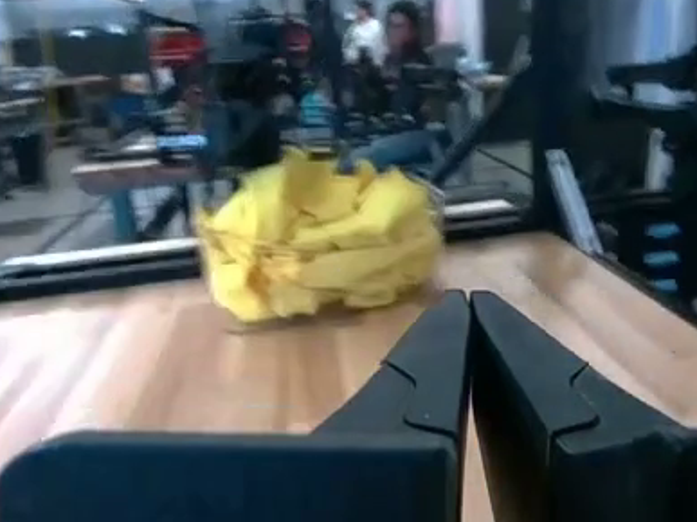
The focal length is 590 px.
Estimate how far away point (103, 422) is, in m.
0.444
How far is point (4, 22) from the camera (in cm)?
410.3
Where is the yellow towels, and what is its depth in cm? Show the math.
Position in the image: (316, 240)
Edges: (198, 244), (443, 212)
Apparent span = √((443 - 198)² + (244 - 212)²) = 247 px
Physical span ≈ 25.5 cm
Depth = focal length × physical span / apparent span = 590 × 25.5 / 247 = 60.9 cm
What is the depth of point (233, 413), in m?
0.446
